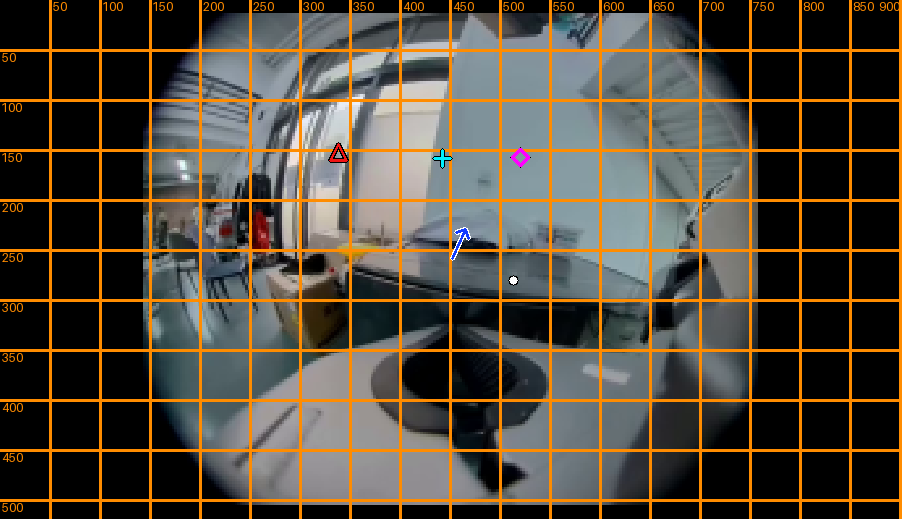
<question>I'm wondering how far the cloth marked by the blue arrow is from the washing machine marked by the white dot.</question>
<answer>I get 6.7 in.</answer>
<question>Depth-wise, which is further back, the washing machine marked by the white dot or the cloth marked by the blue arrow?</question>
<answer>It would be the cloth.</answer>
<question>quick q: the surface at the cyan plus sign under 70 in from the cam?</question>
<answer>Yes.</answer>
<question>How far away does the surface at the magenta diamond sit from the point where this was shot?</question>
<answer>31.7 in, roughly.</answer>
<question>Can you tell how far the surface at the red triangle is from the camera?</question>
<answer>It's 43.0 in away.</answer>
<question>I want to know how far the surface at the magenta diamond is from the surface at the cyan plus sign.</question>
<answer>Just about 20.0 in.</answer>
